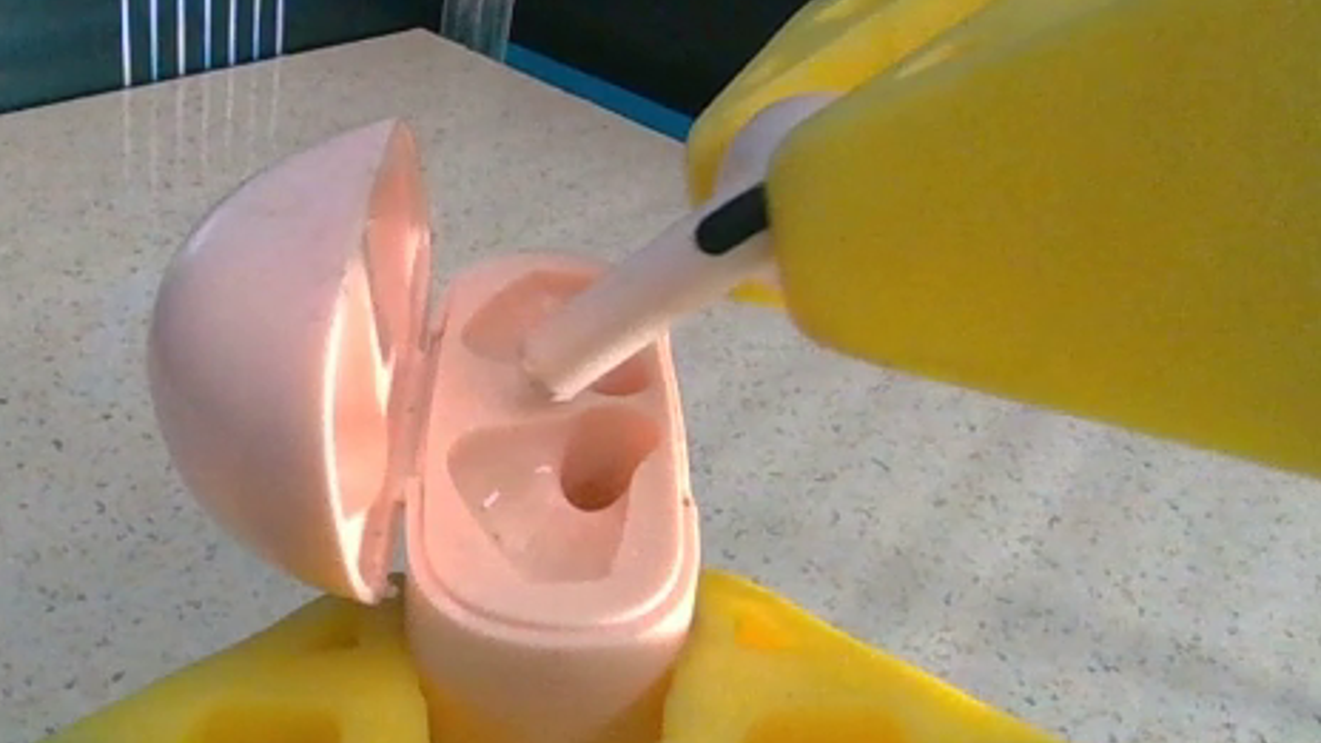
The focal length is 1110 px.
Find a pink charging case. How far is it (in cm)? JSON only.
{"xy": [323, 414], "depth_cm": 6.4}
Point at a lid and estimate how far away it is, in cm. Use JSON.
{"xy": [291, 303], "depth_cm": 7.0}
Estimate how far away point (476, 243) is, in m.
0.535
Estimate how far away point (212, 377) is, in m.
0.069
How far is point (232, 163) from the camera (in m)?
0.571
